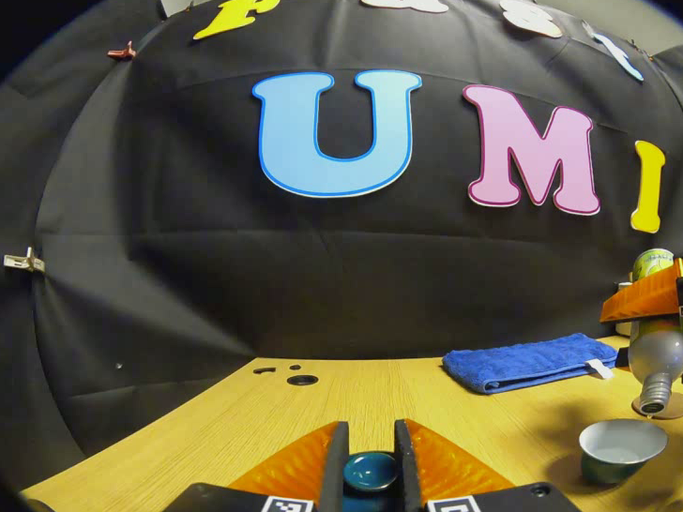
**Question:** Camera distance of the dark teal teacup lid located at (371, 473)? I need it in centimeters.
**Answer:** The dark teal teacup lid located at (371, 473) sits about 8.9 cm away.

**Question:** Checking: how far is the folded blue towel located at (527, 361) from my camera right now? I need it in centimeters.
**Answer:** 42.1 cm from the camera.

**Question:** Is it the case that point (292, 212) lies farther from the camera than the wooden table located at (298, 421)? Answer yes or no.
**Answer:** Yes

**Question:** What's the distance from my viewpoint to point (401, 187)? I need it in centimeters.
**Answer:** Estimated at 54.2 cm.

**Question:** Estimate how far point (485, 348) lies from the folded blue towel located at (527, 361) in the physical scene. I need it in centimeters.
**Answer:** Best guess: 15.8 cm.

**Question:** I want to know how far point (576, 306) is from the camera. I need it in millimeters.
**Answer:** I'd say 557 mm.

